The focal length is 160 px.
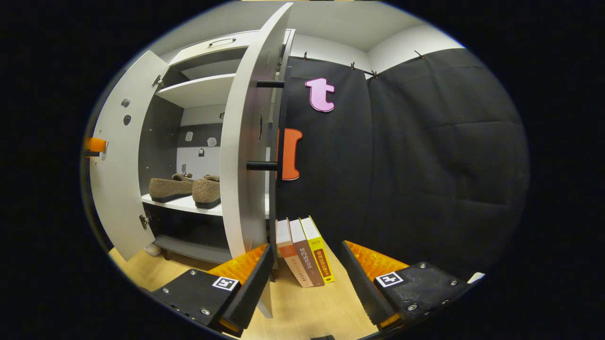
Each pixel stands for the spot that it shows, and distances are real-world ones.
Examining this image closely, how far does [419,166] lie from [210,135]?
1.069 meters

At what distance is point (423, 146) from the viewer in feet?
1.974

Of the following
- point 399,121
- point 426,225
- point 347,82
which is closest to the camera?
point 426,225

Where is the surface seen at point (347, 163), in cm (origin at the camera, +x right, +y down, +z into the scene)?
(27.4, -7.2, 91.5)

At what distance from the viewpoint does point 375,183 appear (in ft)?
2.894

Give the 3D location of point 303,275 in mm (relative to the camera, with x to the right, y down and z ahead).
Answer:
(1, 382, 392)

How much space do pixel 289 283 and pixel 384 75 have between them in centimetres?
151.0

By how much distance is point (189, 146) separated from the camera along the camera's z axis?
583mm

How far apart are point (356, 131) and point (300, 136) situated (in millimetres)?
368

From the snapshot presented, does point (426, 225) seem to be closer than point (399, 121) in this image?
Yes

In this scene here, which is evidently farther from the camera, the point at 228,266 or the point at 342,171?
the point at 342,171

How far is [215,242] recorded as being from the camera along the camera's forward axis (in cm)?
44.6

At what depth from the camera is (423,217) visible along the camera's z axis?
560 millimetres

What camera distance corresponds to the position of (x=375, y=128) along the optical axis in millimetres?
900

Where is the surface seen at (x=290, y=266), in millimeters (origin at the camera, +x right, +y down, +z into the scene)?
(-40, 327, 387)

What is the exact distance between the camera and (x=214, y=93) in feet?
1.508

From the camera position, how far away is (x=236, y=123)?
0.318ft

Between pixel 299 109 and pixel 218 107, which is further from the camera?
pixel 299 109

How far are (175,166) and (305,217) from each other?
32.72 inches

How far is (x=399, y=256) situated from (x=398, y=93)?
45.65 inches

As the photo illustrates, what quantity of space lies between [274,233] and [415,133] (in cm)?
87.0

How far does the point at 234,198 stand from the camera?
4.06 inches

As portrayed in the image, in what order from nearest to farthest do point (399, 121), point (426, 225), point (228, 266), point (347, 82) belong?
point (228, 266), point (426, 225), point (399, 121), point (347, 82)
